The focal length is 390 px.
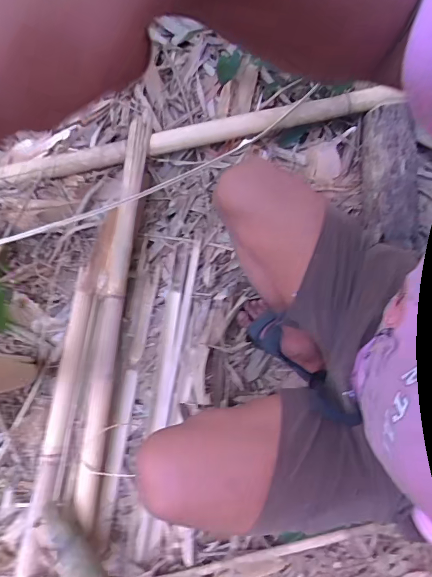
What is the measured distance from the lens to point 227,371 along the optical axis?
870 mm

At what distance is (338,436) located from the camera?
19.95 inches

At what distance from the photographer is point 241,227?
601mm

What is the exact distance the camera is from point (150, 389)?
2.858 feet

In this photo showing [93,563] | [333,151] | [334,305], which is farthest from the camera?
[333,151]

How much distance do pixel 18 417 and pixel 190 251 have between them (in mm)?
526

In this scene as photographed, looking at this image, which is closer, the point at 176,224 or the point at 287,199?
the point at 287,199

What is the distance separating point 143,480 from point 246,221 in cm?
38.6

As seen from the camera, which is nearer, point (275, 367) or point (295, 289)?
point (295, 289)

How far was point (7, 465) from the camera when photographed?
844mm

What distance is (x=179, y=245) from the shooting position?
933 mm

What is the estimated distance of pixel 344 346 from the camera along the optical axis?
571 millimetres

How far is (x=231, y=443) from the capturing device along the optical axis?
0.498m

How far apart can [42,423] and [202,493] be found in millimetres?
551

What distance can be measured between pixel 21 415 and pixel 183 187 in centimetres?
64.6

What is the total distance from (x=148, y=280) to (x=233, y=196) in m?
0.391

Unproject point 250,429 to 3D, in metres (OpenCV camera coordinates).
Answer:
(0.046, 0.187, 0.518)

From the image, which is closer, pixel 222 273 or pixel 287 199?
pixel 287 199

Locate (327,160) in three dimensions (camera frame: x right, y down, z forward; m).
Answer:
(0.263, -0.301, 0.918)

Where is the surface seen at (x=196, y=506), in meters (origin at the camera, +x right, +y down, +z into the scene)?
(-0.023, 0.254, 0.455)

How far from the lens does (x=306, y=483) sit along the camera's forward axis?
48.1 cm

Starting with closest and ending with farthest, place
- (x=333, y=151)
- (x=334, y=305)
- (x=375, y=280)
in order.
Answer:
(x=375, y=280), (x=334, y=305), (x=333, y=151)

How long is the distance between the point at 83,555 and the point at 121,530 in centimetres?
11.7
